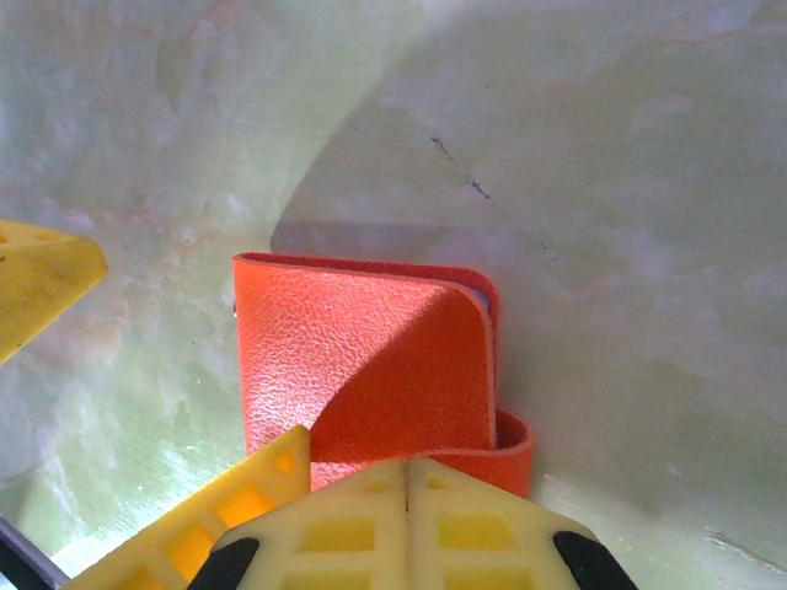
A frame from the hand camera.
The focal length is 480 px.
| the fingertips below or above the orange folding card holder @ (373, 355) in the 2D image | below |
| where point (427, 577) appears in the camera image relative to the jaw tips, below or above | below |
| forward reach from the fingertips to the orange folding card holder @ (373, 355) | 2.0 centimetres |
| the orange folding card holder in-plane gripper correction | 0.7 centimetres left and 1.7 centimetres up |
